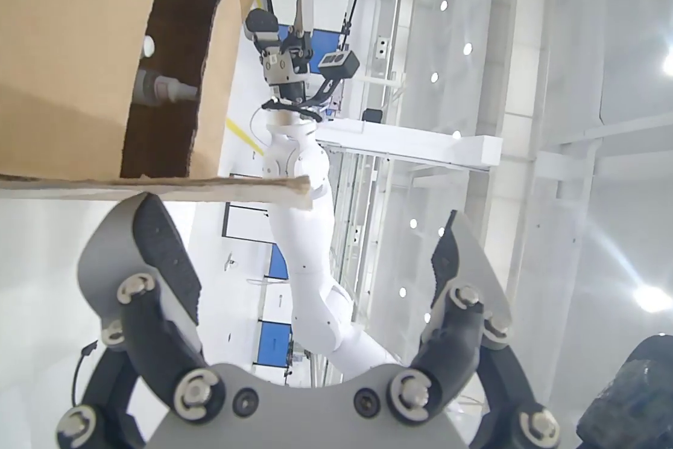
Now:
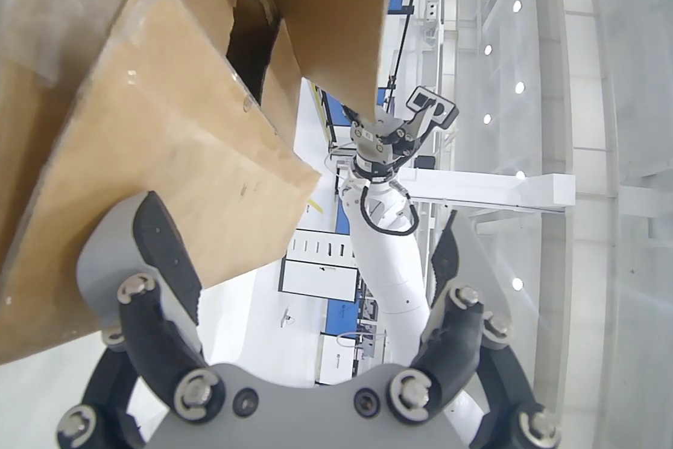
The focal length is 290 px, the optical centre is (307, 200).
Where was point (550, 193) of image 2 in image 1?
[479, 153]
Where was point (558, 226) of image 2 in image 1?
[482, 183]
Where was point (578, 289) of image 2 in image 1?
[491, 238]
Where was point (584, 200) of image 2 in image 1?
[506, 161]
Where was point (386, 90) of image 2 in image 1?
[340, 35]
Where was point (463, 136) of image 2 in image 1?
[410, 92]
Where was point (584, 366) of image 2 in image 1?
hidden
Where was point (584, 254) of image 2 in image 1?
[500, 209]
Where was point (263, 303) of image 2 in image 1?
[207, 247]
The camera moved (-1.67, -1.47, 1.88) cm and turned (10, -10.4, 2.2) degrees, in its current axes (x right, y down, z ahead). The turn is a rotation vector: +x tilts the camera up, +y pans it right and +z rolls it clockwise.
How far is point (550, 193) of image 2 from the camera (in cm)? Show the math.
In image 1: (479, 153)
Lens distortion: too large to triangulate
Estimated depth: about 527.7 cm
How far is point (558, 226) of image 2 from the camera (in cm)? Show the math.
In image 1: (482, 183)
Lens distortion: too large to triangulate
Estimated depth: about 548.3 cm
